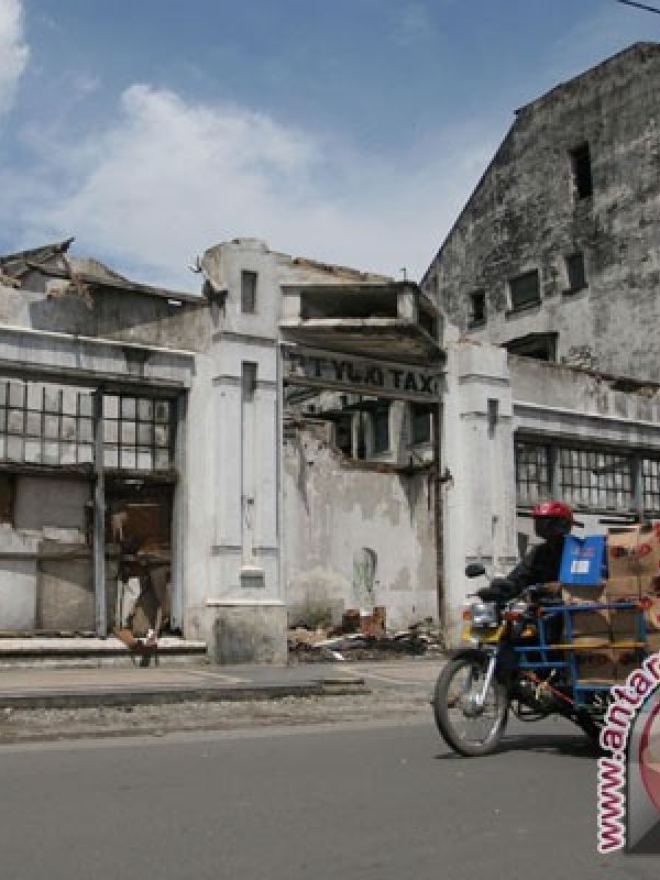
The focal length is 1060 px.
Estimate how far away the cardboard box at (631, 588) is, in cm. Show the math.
Opposite edges: (605, 590), (651, 585)
Real size ≈ 32.3 cm
Size in pixels = √((651 − 605)² + (590 − 585)²) = 46 px
Distance from the camera = focal length × real size / size in pixels = 1060 × 32.3 / 46 = 744.3 cm
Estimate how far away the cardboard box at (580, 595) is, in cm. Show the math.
Opposite edges: (560, 592), (604, 596)
Real size ≈ 30.1 cm
Size in pixels = √((604 − 560)² + (596 − 592)²) = 44 px
Distance from the camera = focal length × real size / size in pixels = 1060 × 30.1 / 44 = 725.1 cm
